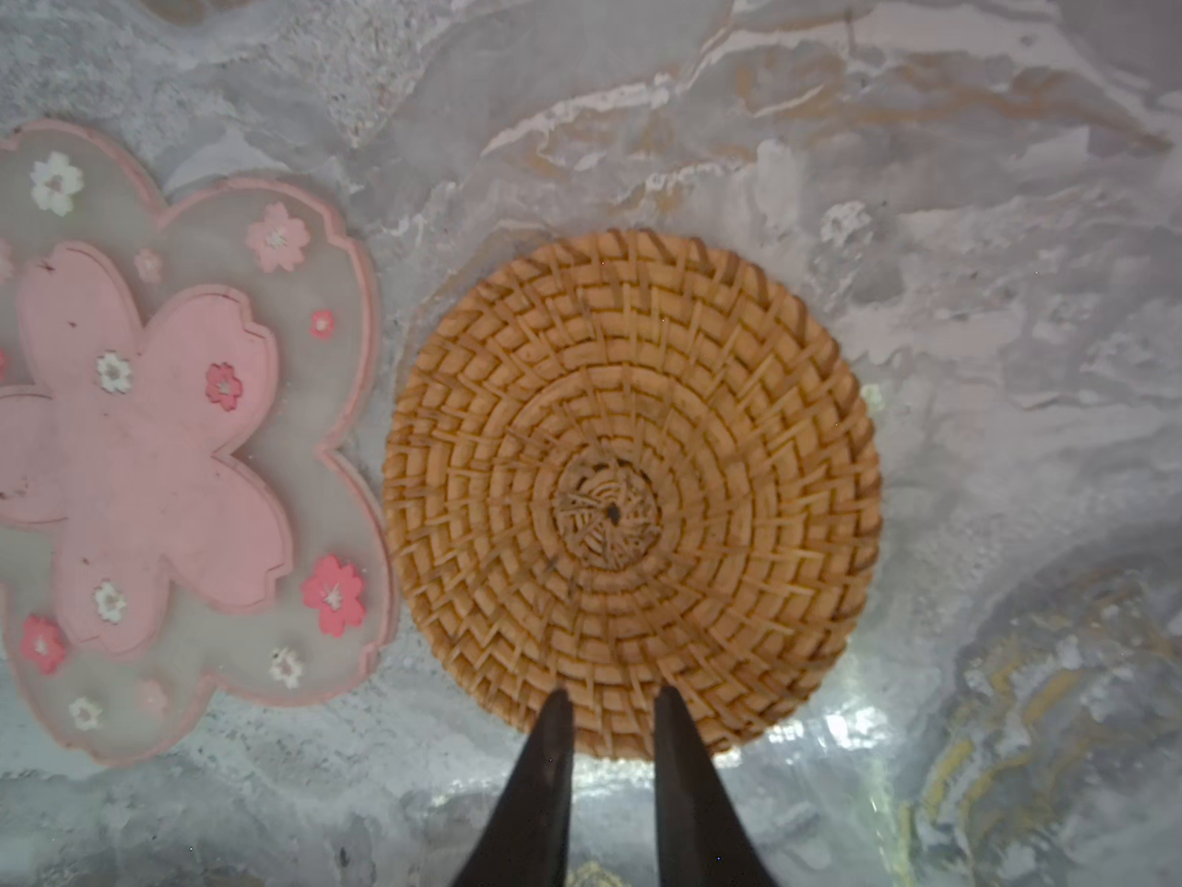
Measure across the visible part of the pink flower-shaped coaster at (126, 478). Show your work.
True span ≈ 14.7 cm
Edges: (120, 150), (159, 750)
Span in the image = √((159 − 120)² + (750 − 150)²) = 601 px
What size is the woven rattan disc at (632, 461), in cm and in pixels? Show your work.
True span ≈ 10.5 cm
Edges: (632, 231), (632, 756)
Span in the image = 756 − 231 = 525 px
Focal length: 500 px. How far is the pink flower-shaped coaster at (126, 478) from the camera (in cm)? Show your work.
Distance = focal length × true span / span in the image = 500 × 14.7 / 601 = 12.2 cm
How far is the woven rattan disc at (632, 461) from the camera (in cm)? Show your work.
Distance = focal length × true span / span in the image = 500 × 10.5 / 525 = 10.0 cm
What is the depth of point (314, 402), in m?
0.120
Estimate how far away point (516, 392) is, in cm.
10.9
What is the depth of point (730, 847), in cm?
6.0
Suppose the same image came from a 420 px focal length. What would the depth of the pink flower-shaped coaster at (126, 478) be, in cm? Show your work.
Distance = focal length × true span / span in the image = 420 × 14.7 / 601 = 10.3 cm
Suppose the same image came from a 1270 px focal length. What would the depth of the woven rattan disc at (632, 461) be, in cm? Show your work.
Distance = focal length × true span / span in the image = 1270 × 10.5 / 525 = 25.4 cm
